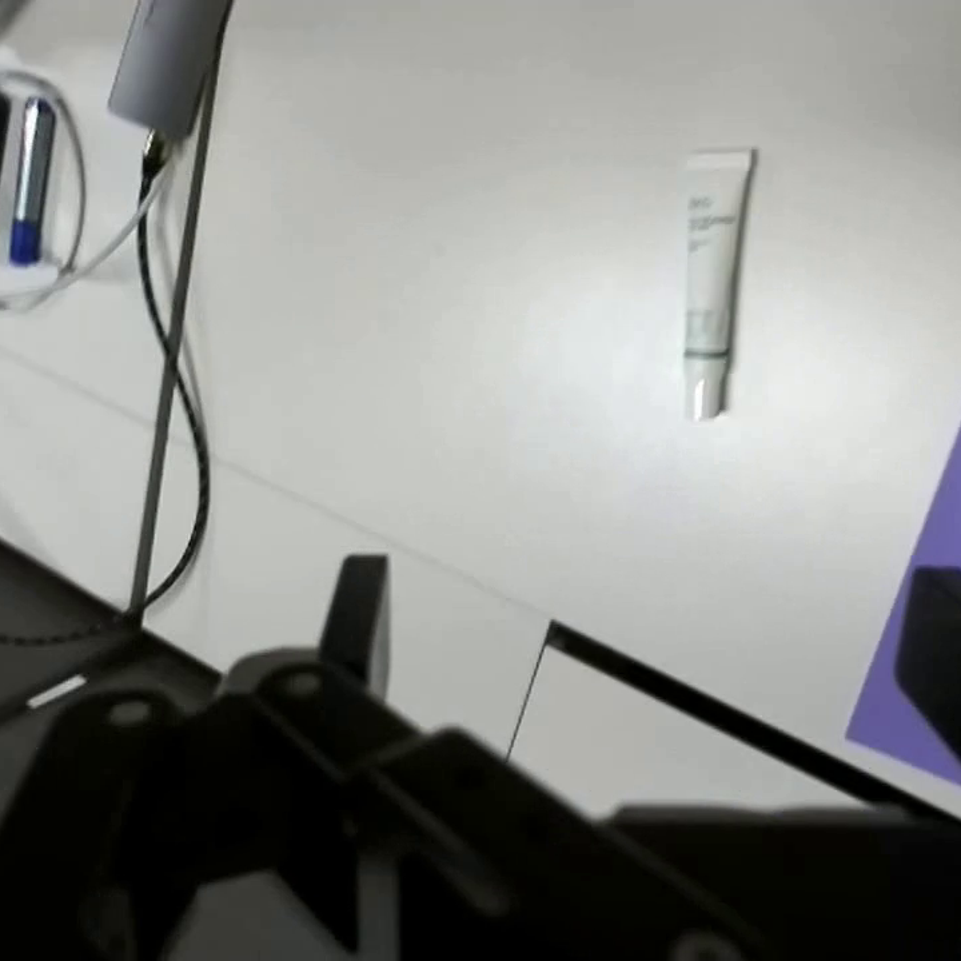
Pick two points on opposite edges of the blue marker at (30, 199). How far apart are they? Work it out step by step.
Physical size ≈ 12.2 cm
Edges: (24, 264), (41, 99)
Apparent size = √((41 - 24)² + (264 - 99)²) = 166 px
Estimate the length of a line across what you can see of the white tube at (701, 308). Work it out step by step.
Physical size ≈ 13.9 cm
Edges: (688, 415), (722, 152)
Apparent size = √((722 - 688)² + (415 - 152)²) = 265 px
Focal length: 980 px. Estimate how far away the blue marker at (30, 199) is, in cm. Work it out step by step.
Distance = focal length · physical size / apparent size = 980 · 12.2 / 166 = 72.0 cm
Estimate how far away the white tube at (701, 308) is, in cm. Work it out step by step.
Distance = focal length · physical size / apparent size = 980 · 13.9 / 265 = 51.4 cm
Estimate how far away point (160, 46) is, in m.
0.63
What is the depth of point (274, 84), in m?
0.64
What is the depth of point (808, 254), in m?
0.51
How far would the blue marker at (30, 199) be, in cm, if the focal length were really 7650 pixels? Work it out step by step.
Distance = focal length · physical size / apparent size = 7650 · 12.2 / 166 = 562.2 cm
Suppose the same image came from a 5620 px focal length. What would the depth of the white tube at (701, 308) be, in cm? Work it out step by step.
Distance = focal length · physical size / apparent size = 5620 · 13.9 / 265 = 294.8 cm
